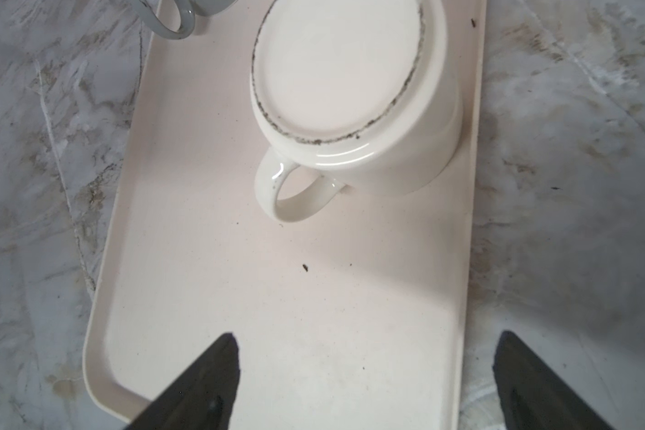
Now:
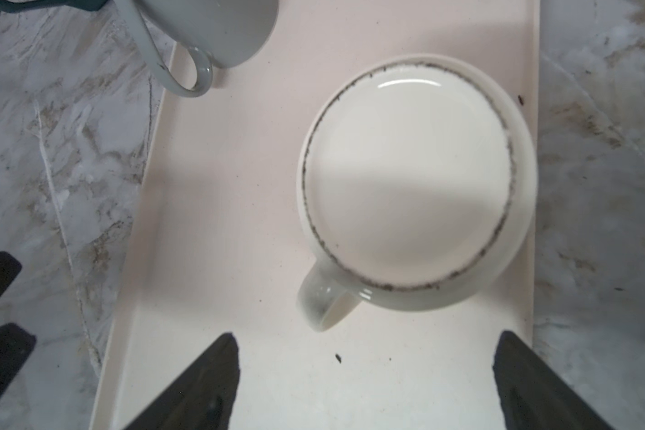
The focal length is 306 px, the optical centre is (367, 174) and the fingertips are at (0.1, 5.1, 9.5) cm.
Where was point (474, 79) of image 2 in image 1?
out of view
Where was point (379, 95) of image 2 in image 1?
out of view
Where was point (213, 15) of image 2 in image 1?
out of view
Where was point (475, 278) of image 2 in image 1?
[388, 124]
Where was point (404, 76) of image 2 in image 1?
out of view
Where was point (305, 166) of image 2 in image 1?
[254, 53]
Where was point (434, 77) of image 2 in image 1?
out of view
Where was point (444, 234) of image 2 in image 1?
[364, 92]
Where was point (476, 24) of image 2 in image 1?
out of view
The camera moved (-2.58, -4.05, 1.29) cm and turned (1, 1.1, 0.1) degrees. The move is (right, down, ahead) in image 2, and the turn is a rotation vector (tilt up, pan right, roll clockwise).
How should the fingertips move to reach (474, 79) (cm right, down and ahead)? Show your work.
Match in image 1: out of view, so can't triangulate
Depth by eye ≈ 9.8 cm
Right of the camera ≈ 3.4 cm
Down from the camera ≈ -2.8 cm
From the fingertips = (right, down, depth) - fingertips = (3.4, -2.8, 9.8) - (0.1, 5.1, 9.5) = (3.3, -7.9, 0.3) cm
Would the fingertips close on that exact spot? no
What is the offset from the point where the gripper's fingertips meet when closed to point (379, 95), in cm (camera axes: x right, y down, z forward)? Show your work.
Match in image 1: out of view, so can't triangulate
Depth by eye ≈ 10.7 cm
Right of the camera ≈ 0.4 cm
Down from the camera ≈ -2.6 cm
From the fingertips = (right, down, depth) - fingertips = (0.4, -2.6, 10.7) - (0.1, 5.1, 9.5) = (0.3, -7.7, 1.2) cm
Would the fingertips close on that exact spot? no
